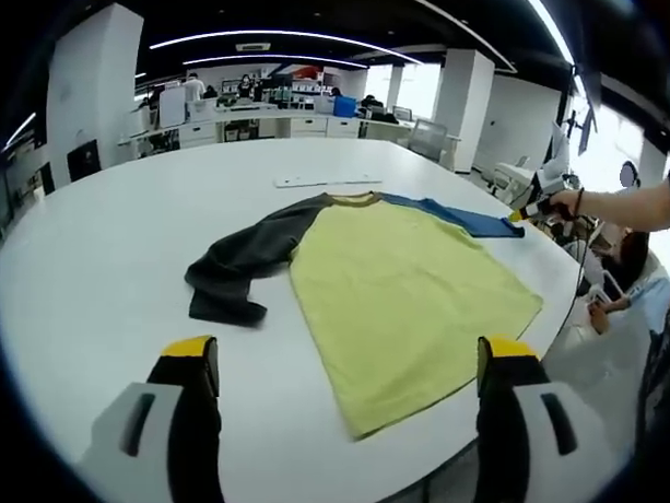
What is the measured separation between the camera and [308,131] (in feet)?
7.103

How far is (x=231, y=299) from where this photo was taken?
242 mm

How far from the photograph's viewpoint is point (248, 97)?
4280mm

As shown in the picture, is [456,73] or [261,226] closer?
[261,226]

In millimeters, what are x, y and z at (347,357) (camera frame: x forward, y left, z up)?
(215, -11, -106)

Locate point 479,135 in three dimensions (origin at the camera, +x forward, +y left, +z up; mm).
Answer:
(3445, -2803, 2266)

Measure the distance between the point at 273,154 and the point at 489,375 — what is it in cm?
84.3

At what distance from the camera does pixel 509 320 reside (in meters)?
0.250

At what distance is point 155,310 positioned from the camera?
0.738 ft

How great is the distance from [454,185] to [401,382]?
699 mm

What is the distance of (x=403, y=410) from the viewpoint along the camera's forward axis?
0.552 feet

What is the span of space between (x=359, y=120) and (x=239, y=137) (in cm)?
278.3

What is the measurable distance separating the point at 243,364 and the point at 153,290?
0.596 feet

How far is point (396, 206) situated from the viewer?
48.6 centimetres

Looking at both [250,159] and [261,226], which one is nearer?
[261,226]

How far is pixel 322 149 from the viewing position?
0.855 m

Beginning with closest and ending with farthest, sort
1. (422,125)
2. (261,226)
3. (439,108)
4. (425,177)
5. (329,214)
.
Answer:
(261,226)
(329,214)
(425,177)
(422,125)
(439,108)

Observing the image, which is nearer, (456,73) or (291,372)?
(291,372)

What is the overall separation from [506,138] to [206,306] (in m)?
5.149

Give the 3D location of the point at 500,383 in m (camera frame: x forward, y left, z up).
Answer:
(0.060, -0.062, -0.051)

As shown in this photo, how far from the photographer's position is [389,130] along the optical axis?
8.659 feet

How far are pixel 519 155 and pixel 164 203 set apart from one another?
5.032 meters

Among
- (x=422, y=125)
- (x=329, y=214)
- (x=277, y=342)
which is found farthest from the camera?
(x=422, y=125)
